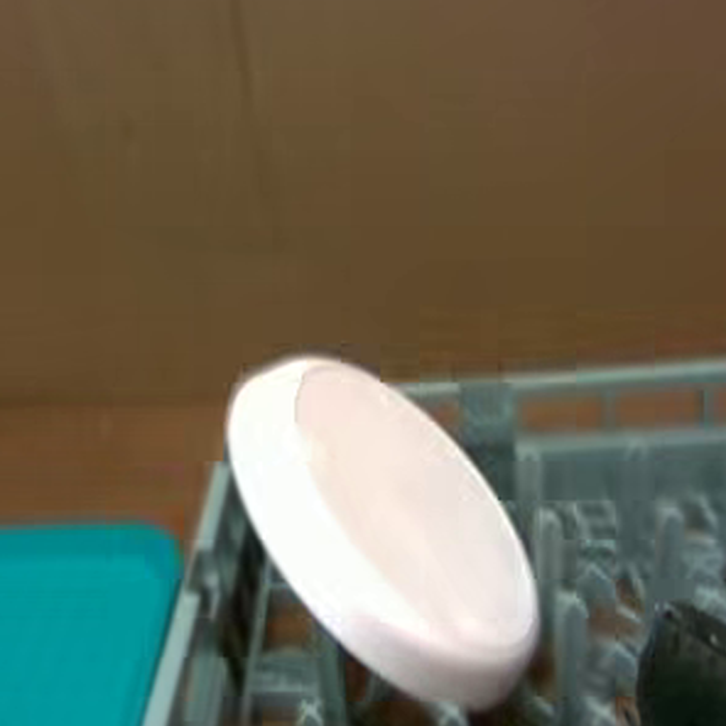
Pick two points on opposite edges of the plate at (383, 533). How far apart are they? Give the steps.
Actual size: about 17.2 cm
Edges: (262, 371), (509, 689)
Size in the image = sqrt((509 - 262)^2 + (689 - 371)^2) = 403 px
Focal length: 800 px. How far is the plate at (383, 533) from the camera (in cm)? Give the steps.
Depth = focal length * actual size / size in the image = 800 * 17.2 / 403 = 34.1 cm
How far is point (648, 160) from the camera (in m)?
0.54
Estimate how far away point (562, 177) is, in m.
0.56
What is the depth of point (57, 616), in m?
0.49
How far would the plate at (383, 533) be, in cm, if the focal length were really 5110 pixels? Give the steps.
Depth = focal length * actual size / size in the image = 5110 * 17.2 / 403 = 218.1 cm
